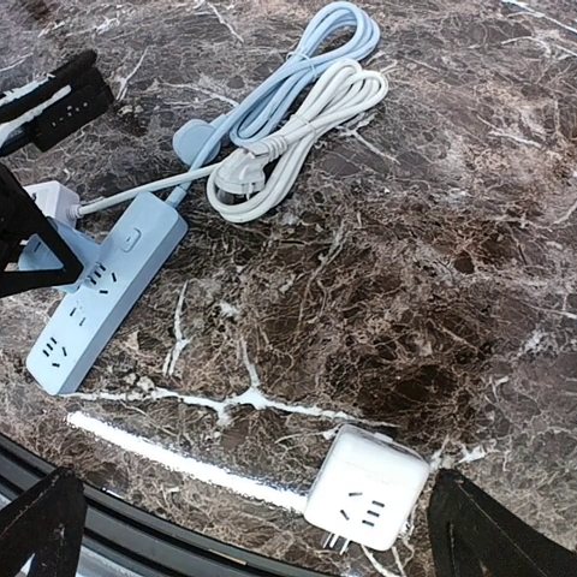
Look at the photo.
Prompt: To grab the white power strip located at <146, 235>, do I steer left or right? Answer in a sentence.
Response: Relative to my fingers, the white power strip located at <146, 235> is on my left.

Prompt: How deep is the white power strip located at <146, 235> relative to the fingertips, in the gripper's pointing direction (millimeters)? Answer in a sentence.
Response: Moving straight along its axis, the tool tip reaches the level of the white power strip located at <146, 235> after 221mm.

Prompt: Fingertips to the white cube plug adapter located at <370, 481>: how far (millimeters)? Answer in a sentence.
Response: The gap between the jaw tips and the white cube plug adapter located at <370, 481> is about 135mm.

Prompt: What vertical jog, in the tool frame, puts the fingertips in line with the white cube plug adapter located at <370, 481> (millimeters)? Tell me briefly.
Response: Shift 94mm down.

